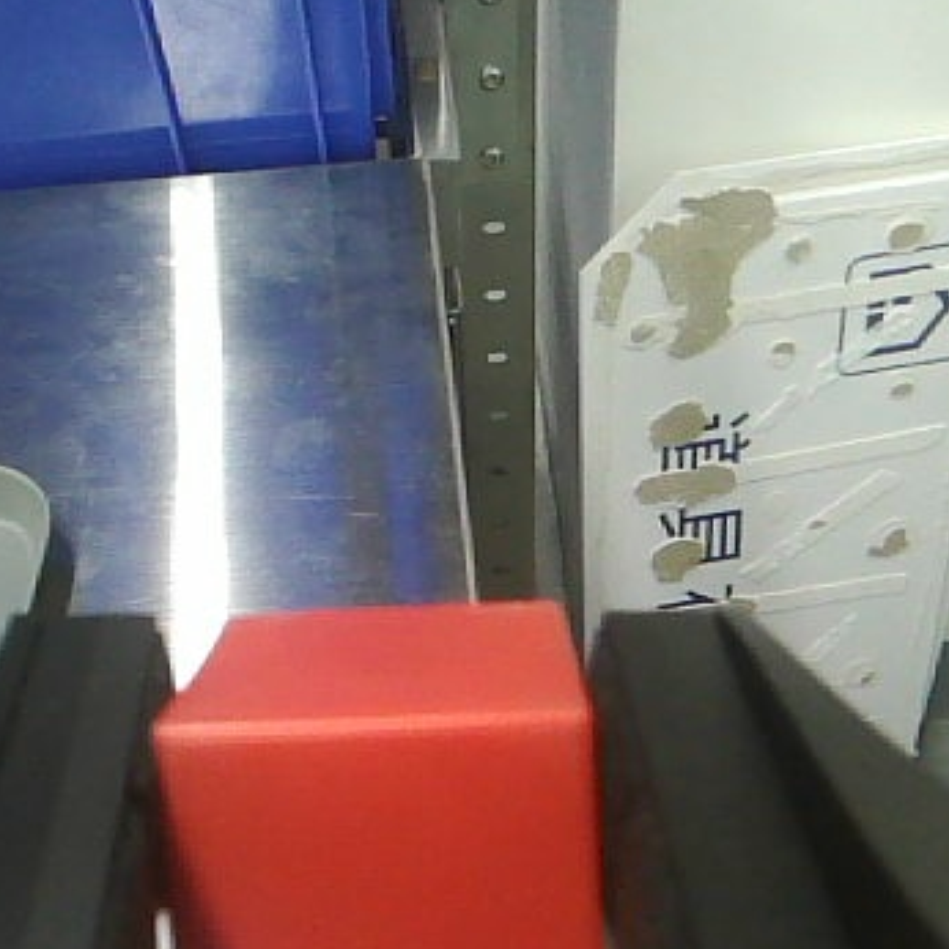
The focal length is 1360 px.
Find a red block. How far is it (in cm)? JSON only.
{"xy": [374, 755], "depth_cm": 9.8}
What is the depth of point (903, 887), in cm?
7.4
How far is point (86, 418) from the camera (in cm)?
46.8
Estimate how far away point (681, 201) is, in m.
0.839
